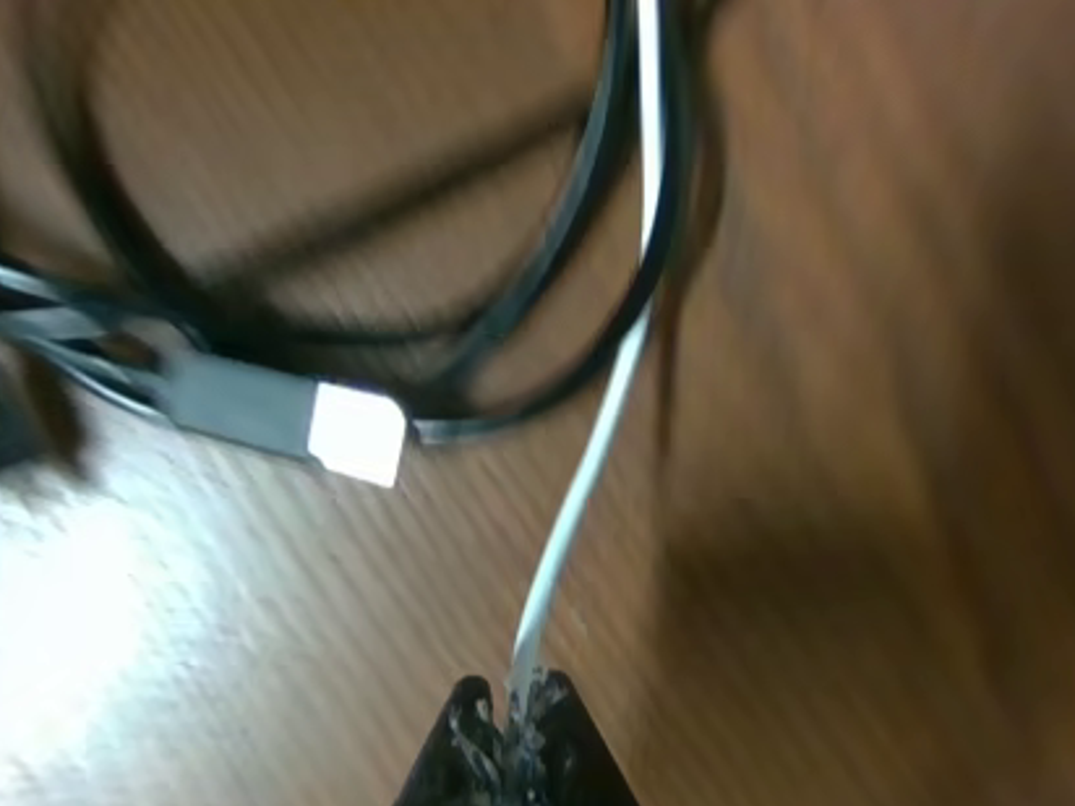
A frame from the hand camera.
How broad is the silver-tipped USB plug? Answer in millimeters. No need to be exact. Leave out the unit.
13

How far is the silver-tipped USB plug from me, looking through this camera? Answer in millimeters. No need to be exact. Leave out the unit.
138

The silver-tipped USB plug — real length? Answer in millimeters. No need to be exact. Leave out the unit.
42

